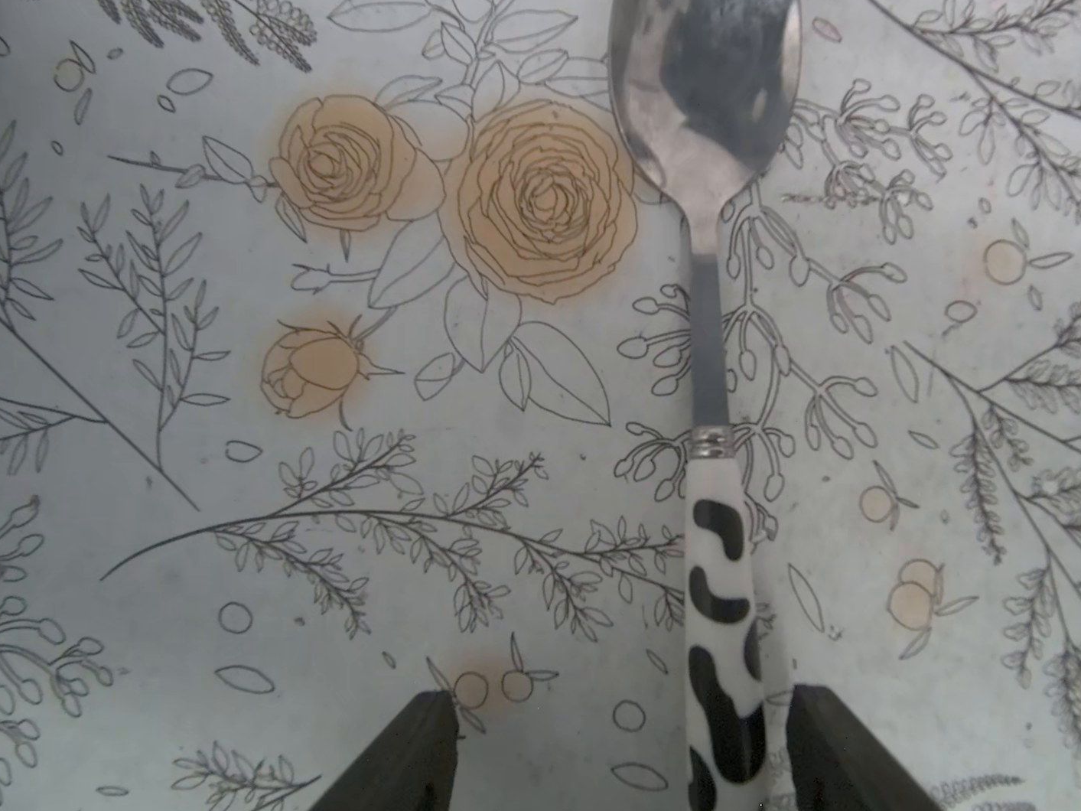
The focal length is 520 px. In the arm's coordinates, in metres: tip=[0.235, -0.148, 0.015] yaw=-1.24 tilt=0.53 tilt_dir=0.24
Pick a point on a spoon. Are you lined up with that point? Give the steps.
Spoon: at (704, 14)
Where the gripper would land: (613, 691)
Error right in the picture ≈ 0.020 m
Error up in the picture ≈ 0.129 m
Picture right, in the arm's axes = (cos(yaw), sin(yaw)) = (cos(-1.24), sin(-1.24)) = (0.325, -0.946)
Picture up, in the arm's axes = (-sin(yaw), cos(yaw)) = (0.946, 0.325)
Move = error right · picture right + error up · picture up = 0.020 · (0.325, -0.946) + 0.129 · (0.946, 0.325) = (0.129, 0.023) m
Goal = tip + move = (0.235, -0.148) + (0.129, 0.023) = (0.364, -0.125) m
Distance to move = √(0.129² + 0.023²) = 0.131 m
Lined up (within 0.02 m)? 0.131 ≥ 0.02, so no
